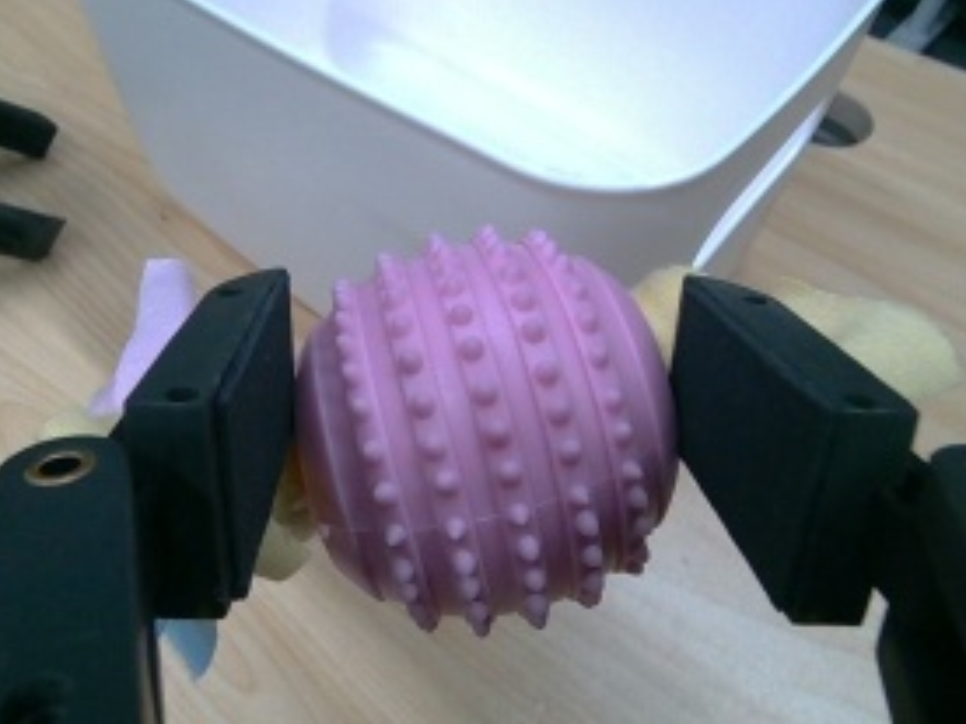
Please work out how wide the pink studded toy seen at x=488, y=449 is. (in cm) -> 4.8
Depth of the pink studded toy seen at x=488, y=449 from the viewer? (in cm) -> 9.1
